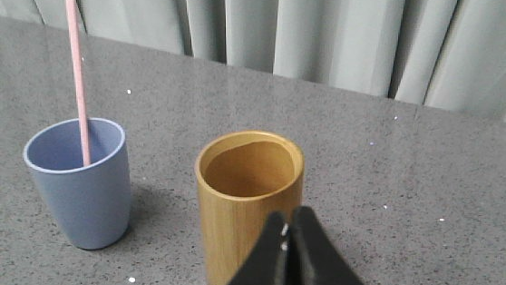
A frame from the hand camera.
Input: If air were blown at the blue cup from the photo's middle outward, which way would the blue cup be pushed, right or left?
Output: Left
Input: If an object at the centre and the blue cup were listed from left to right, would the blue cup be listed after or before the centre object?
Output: Before
